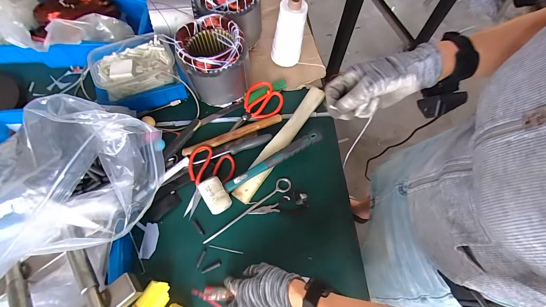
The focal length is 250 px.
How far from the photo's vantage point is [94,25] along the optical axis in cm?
58.7

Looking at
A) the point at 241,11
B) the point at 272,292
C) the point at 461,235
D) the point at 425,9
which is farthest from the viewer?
the point at 425,9

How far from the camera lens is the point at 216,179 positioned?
0.531 meters

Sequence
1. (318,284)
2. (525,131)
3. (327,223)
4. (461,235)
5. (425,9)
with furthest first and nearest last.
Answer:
(425,9), (327,223), (318,284), (461,235), (525,131)

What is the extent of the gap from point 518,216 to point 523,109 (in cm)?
9.0

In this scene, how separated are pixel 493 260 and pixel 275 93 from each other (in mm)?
517

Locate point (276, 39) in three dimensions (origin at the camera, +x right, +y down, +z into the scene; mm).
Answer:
(10, -298, 667)

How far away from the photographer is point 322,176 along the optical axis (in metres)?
0.576

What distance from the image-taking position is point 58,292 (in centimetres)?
42.4

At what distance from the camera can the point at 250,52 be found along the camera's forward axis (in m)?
0.723

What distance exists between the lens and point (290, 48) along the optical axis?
68.8 centimetres

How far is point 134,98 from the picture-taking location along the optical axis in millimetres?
581

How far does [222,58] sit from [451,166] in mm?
433

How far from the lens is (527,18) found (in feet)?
1.051

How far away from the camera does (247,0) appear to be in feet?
1.951

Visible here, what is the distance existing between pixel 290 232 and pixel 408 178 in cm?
25.7

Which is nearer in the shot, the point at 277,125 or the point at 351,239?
the point at 351,239

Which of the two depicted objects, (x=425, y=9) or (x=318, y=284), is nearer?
(x=318, y=284)

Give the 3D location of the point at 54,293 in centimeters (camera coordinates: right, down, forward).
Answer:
(-36.3, 23.2, 42.2)

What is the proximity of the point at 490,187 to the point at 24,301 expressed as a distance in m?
0.618

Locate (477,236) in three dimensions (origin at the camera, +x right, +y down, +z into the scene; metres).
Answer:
(0.235, 0.095, 0.292)

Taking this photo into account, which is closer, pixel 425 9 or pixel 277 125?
pixel 277 125

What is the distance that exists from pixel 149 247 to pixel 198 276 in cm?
11.8
